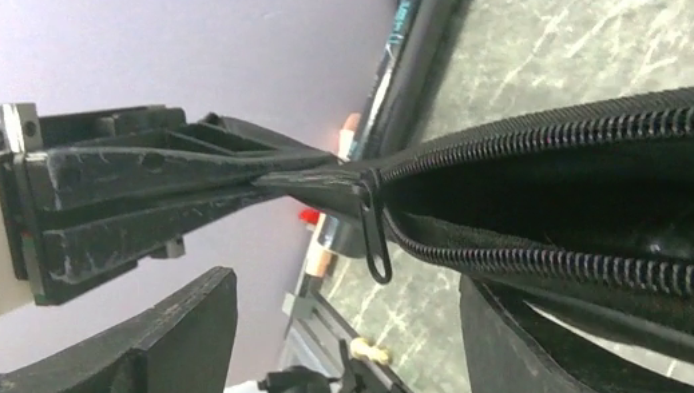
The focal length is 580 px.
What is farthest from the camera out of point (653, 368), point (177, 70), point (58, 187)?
point (177, 70)

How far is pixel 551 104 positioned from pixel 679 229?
0.46 m

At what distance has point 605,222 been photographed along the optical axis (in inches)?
4.27

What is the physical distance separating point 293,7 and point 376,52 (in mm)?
137

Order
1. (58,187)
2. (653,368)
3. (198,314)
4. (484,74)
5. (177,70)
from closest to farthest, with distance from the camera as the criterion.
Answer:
(198,314) < (58,187) < (653,368) < (484,74) < (177,70)

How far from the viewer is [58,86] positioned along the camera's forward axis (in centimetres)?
67.8

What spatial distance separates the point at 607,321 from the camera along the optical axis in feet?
0.34

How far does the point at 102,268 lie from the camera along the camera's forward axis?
23.6 cm

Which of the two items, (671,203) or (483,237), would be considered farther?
(483,237)

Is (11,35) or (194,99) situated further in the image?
(194,99)

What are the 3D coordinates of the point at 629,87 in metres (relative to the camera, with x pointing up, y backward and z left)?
(0.087, -0.455, -0.226)

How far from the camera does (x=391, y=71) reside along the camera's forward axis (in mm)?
686

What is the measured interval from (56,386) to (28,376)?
0.034ft

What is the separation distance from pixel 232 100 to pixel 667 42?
0.52m

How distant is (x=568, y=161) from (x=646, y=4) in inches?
17.07

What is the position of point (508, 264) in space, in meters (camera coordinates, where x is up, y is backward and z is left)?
(-0.013, -0.113, -0.032)

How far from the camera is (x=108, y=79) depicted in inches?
27.51

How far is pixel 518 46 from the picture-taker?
584 millimetres

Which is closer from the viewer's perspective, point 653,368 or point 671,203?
point 671,203

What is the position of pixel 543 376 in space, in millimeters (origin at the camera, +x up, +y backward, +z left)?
(-25, -78, -27)

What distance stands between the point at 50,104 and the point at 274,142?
1.617 feet

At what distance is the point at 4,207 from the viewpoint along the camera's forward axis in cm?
21.8

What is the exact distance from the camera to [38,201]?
0.22 meters
